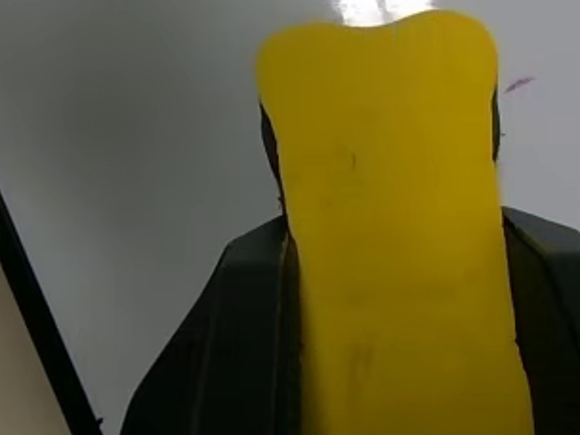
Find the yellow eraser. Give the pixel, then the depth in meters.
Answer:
[393,271], 0.084 meters

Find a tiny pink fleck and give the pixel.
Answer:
[517,82]

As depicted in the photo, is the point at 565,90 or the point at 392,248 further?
the point at 565,90

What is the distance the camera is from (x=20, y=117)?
0.134 meters

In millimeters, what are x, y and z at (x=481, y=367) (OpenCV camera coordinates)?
(20, 16, 80)

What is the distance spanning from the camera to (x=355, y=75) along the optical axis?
0.094 m

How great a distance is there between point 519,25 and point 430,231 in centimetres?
5.9

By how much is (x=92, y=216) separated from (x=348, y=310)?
6.4 centimetres

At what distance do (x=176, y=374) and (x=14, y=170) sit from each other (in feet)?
0.258

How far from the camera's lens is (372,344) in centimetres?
8.1

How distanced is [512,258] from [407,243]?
0.012 m

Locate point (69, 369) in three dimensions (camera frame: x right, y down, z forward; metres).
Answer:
(-0.037, 0.025, 0.130)

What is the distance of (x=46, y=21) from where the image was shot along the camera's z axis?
0.444ft

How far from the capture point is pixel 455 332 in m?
0.081

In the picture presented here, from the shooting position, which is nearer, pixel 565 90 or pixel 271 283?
pixel 271 283

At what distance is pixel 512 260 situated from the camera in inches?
3.32

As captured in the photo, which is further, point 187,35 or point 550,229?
point 187,35

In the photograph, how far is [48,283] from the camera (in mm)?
131

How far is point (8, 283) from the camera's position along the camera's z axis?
132 mm
